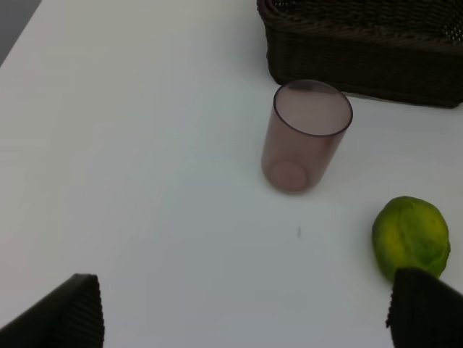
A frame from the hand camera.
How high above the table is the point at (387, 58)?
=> 0.067 m
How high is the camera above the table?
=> 0.354 m
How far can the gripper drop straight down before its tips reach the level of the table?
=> 0.238 m
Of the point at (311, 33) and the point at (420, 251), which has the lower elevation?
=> The point at (420, 251)
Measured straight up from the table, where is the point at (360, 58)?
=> 0.061 m
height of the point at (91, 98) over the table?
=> 0.000 m
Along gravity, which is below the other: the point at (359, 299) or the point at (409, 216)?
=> The point at (359, 299)
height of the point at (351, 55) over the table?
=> 0.064 m
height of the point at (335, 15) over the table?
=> 0.026 m
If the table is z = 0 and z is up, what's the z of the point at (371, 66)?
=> 0.053 m
